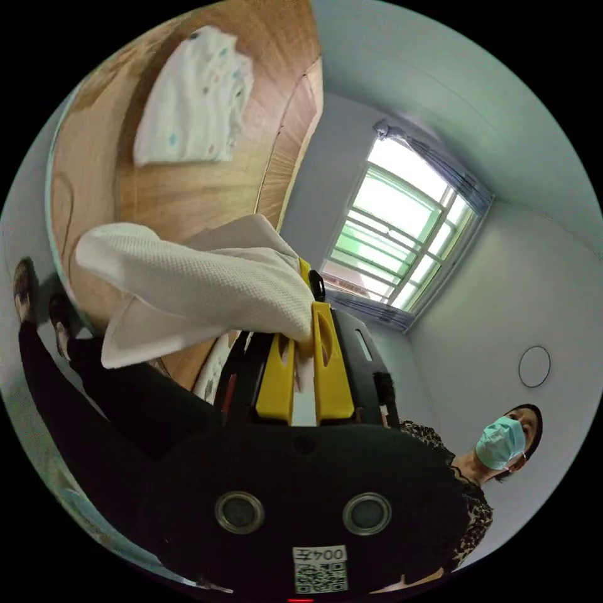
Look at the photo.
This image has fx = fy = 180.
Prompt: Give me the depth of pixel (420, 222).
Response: 2.49 metres

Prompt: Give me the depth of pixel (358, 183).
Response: 2.13 metres

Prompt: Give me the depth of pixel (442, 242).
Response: 2.62 metres

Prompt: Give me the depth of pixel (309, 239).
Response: 2.71 metres

